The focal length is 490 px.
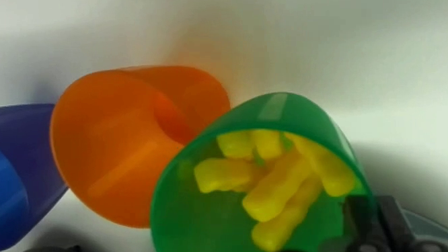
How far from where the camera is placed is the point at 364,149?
0.28 meters

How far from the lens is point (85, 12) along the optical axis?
0.31 metres

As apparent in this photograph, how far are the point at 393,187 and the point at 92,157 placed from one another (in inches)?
6.77

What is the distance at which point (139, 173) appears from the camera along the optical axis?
11.08 inches

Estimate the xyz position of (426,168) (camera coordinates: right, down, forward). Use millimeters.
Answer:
(117, 24, 275)

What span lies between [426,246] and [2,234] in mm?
258

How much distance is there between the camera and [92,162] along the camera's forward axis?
0.27m

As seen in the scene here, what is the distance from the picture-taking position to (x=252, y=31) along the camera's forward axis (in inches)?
11.12

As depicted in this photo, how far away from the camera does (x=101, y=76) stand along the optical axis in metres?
0.23

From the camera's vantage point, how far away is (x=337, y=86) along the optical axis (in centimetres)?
27.7

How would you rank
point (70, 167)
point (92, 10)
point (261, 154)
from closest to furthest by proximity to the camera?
point (261, 154), point (70, 167), point (92, 10)

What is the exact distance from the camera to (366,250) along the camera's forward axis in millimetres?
121

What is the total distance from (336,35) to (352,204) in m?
0.14

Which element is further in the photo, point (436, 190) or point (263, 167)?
point (436, 190)

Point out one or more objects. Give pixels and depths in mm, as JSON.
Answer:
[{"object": "orange cup", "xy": [113, 138], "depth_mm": 279}]

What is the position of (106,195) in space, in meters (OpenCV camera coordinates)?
(-0.060, 0.037, 0.263)

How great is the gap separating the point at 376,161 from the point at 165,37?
14.4cm

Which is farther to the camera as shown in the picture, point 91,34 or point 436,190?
point 91,34
